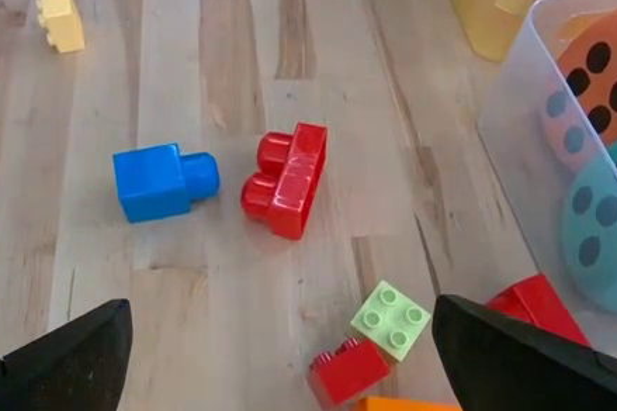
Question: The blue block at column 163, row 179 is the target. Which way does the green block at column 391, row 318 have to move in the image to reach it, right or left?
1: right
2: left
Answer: 2

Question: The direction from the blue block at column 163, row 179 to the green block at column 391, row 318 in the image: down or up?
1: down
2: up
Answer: 1

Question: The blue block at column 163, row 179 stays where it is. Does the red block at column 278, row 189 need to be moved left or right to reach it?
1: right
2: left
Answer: 2

